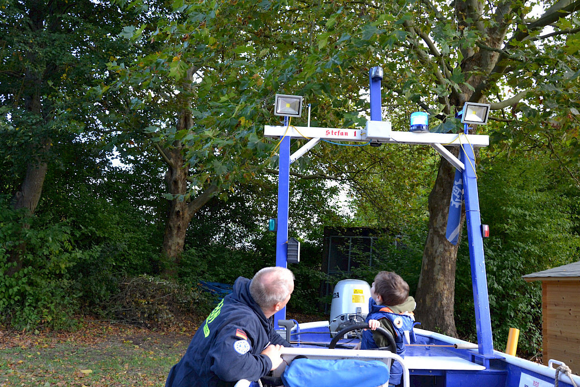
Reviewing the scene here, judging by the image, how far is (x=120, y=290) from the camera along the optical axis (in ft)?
40.8

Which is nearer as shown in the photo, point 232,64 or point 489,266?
point 232,64

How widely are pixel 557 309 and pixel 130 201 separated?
12.4 meters

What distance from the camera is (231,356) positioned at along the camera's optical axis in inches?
92.0

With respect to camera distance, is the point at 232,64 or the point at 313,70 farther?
the point at 232,64

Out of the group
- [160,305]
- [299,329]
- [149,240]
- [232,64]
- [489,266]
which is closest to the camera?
[299,329]

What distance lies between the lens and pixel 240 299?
8.77 feet

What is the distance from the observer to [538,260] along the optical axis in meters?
10.2

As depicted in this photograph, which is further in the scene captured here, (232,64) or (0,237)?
(0,237)

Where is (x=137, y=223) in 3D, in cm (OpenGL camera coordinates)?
(-457, -91, -1484)

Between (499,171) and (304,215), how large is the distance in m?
8.08

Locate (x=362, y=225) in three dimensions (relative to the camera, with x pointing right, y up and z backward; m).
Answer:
(3.18, -1.42, -21.73)

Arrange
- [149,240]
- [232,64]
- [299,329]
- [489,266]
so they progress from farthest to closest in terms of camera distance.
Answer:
1. [149,240]
2. [489,266]
3. [232,64]
4. [299,329]

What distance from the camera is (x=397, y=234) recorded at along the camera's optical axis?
13156mm

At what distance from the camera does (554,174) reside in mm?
10031

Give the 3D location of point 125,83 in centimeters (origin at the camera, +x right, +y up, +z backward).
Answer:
(-321, 215, -963)

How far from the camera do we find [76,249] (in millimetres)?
11211

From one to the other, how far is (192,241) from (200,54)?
9.61 metres

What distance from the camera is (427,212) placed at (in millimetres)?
13883

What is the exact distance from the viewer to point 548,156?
10.9 meters

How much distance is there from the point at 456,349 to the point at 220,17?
233 inches

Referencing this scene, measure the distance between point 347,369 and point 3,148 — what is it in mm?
9925

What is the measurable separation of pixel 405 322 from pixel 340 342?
4.55 ft
